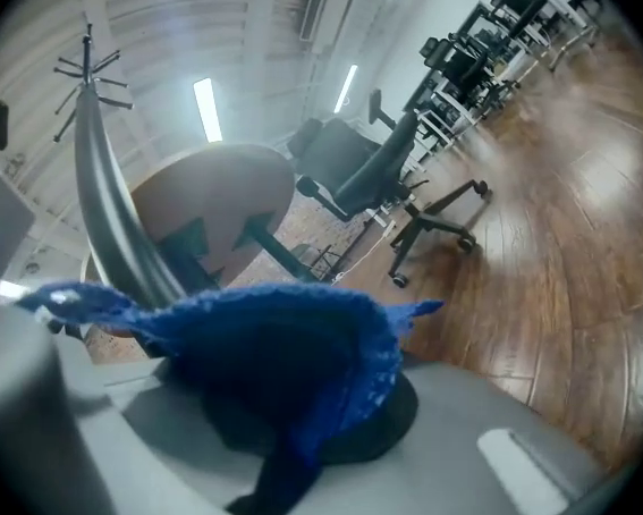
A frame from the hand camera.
### Camera distance of the point at <272, 243>? Give it in m. Use a full sentence.
Measured from the camera, the point at <272, 243> is 0.80 m away.

### What's the distance from my viewpoint to the point at <447, 293>? Give it in m. Use a full sentence.
The estimated depth of the point at <447, 293> from the camera is 0.53 m.

### Give me the range from the camera to the point at <242, 226>. Give it in m. Use a full sentence.
The point at <242, 226> sits 0.66 m from the camera.

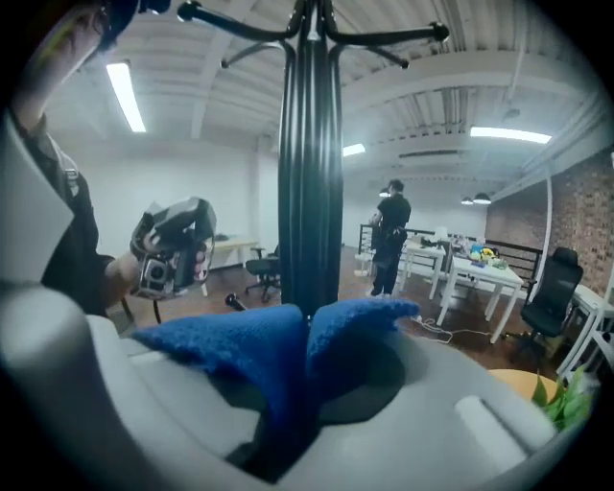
### Camera distance of the point at <272, 261>? Give it in m. Use a full sentence.
Measured from the camera, the point at <272, 261> is 2.07 m away.

### What's the distance from my viewpoint to the point at <426, 312>? Give it in m. Use a full sentence.
The estimated depth of the point at <426, 312> from the camera is 1.56 m.

### Give me the range from the camera to the point at <366, 261>. Give it in m. Use a full sentence.
The point at <366, 261> sits 3.58 m from the camera.

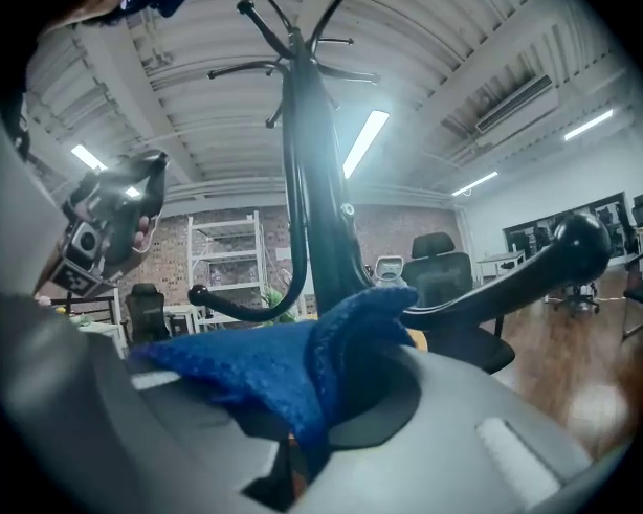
### Camera distance of the point at <193, 221>? Give it in m. Use a full sentence.
Measured from the camera, the point at <193, 221> is 2.40 m away.

### What's the distance from my viewpoint to the point at <463, 226>? Give it in m. Use a full sentence.
The estimated depth of the point at <463, 226> from the camera is 3.70 m.

### Give me the range from the camera to the point at <280, 160>. Give it in m. Use a full sentence.
The point at <280, 160> sits 2.41 m from the camera.

